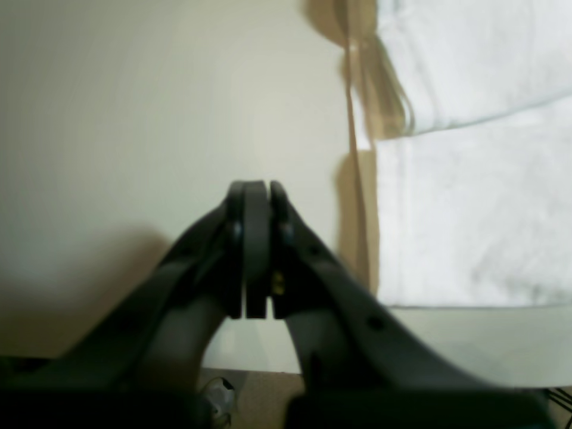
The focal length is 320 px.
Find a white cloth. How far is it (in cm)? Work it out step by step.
Location: (502, 192)
Edge pixels: (502, 118), (504, 305)
Size in the image = √((504 − 502)² + (305 − 118)²) = 187 px
Actual size ≈ 9.2 cm
Distance from the camera = focal length × actual size / size in the image = 320 × 9.2 / 187 = 15.7 cm
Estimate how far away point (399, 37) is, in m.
0.168
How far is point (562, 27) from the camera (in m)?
0.151
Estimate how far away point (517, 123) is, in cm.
15.8
